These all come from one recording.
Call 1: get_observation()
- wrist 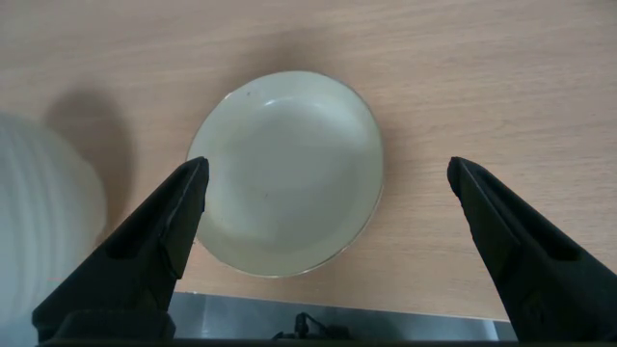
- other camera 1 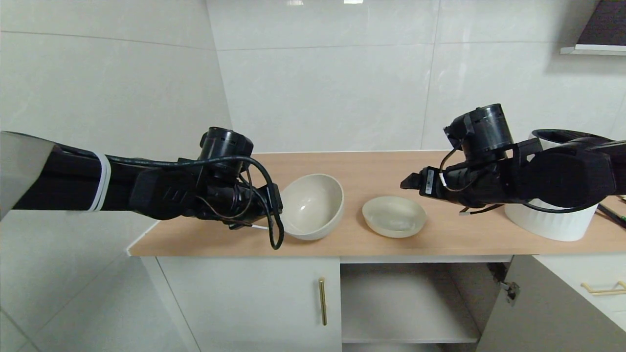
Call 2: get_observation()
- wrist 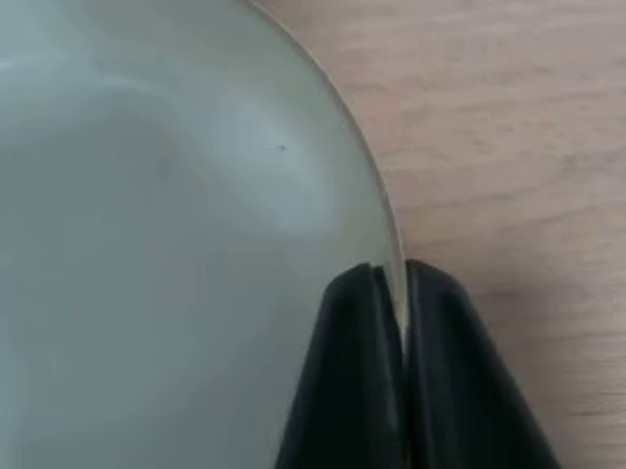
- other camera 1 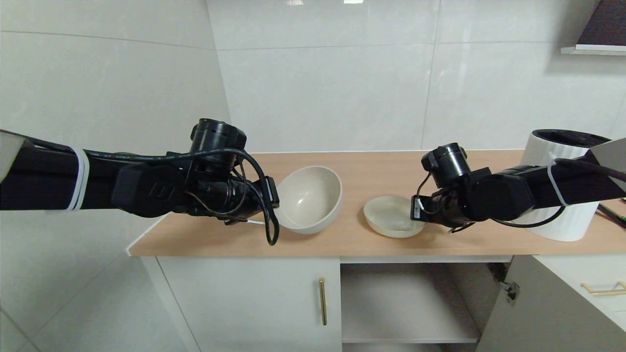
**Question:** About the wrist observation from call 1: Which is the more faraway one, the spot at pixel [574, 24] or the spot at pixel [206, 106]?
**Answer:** The spot at pixel [206, 106]

